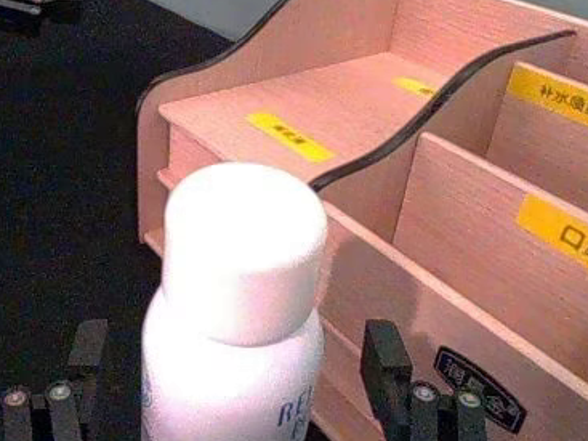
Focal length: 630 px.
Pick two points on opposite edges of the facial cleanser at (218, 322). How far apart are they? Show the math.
Actual size ≈ 4.3 cm
Edges: (145, 320), (321, 325)
Size in the image = √((321 - 145)² + (325 - 320)²) = 176 px
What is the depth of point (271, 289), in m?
0.13
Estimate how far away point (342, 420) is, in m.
0.25
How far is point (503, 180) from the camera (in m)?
0.23
